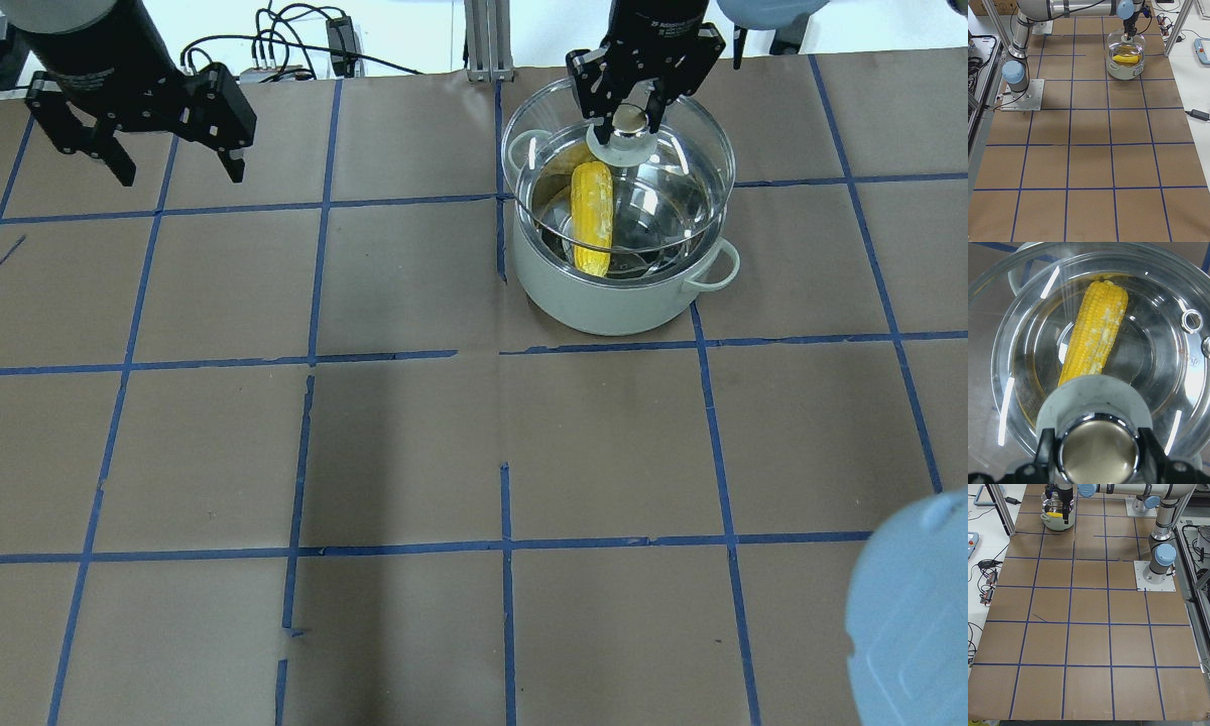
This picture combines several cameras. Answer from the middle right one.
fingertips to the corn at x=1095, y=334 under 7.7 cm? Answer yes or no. No
